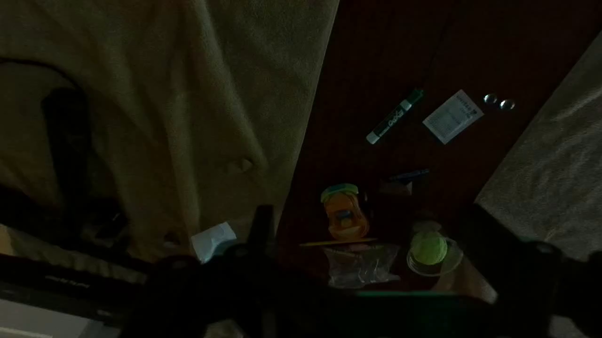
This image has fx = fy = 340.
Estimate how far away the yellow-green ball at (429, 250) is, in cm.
60.0
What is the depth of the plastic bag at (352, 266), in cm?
73.8
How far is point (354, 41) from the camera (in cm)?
53.7
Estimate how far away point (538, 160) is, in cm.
61.0
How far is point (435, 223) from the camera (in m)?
0.643
